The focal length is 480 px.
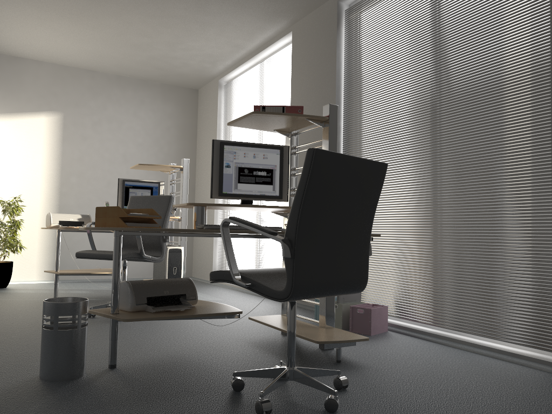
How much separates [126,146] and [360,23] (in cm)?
408

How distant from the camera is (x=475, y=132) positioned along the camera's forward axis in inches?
126

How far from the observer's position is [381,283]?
3.90 metres

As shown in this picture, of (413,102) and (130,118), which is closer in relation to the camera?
(413,102)

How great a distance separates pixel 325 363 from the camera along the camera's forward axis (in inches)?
105

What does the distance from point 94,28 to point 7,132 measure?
1.97 m

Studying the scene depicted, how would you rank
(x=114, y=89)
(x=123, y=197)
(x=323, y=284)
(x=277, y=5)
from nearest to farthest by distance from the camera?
(x=323, y=284)
(x=277, y=5)
(x=123, y=197)
(x=114, y=89)

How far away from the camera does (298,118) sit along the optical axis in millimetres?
3062

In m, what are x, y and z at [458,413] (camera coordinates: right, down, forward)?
(0.75, 0.85, 1.96)

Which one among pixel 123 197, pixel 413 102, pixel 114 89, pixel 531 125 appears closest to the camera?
pixel 531 125

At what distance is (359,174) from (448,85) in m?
1.82

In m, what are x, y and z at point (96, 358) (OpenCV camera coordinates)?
(-1.00, 0.85, 2.67)

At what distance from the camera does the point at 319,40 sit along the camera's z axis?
4.73 metres

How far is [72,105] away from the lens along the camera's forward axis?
6661 millimetres

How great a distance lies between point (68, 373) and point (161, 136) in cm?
541

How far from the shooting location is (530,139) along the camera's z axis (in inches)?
113

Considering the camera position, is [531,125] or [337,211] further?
[531,125]

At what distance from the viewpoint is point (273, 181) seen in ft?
10.3

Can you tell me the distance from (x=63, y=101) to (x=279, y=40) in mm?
3216

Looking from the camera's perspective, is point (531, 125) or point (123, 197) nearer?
point (531, 125)

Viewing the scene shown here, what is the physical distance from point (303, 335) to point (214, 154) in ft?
4.04

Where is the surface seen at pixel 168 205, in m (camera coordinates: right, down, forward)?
(-0.95, -0.01, 4.26)

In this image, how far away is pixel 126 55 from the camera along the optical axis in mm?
6216
